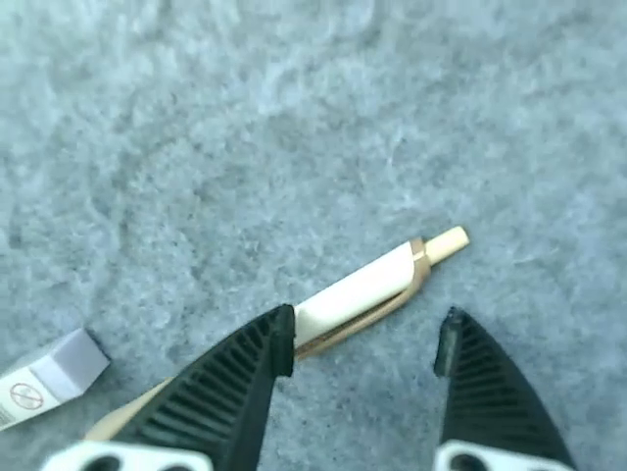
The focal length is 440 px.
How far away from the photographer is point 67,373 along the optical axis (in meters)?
0.13

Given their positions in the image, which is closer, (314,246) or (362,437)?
(314,246)

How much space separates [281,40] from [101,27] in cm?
4.5

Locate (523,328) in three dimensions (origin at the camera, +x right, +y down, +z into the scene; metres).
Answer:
(0.055, 0.025, 0.122)

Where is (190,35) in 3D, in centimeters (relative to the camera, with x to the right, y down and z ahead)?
(-3.3, -4.8, 10.7)

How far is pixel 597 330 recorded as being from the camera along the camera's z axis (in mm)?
120

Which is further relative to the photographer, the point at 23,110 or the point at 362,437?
the point at 362,437

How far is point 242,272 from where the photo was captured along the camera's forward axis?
0.13 m

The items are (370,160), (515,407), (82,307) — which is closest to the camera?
(515,407)

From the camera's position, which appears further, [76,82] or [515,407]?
[76,82]

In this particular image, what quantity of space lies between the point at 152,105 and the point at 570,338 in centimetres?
12.8

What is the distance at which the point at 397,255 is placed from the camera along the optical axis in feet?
0.38

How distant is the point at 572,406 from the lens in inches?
5.05

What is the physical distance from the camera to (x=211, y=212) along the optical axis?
0.399ft

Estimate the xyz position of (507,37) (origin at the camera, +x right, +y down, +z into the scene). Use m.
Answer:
(0.041, -0.044, 0.099)

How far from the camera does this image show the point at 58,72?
11.4cm

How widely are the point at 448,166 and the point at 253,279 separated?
0.06 m

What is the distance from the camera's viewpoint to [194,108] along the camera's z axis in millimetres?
113

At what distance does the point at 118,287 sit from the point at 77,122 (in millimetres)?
49

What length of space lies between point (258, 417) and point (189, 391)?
0.02m

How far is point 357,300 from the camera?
4.60 inches

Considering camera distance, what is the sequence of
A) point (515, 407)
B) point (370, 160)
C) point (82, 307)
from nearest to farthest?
point (515, 407) → point (370, 160) → point (82, 307)

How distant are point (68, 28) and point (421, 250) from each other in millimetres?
105
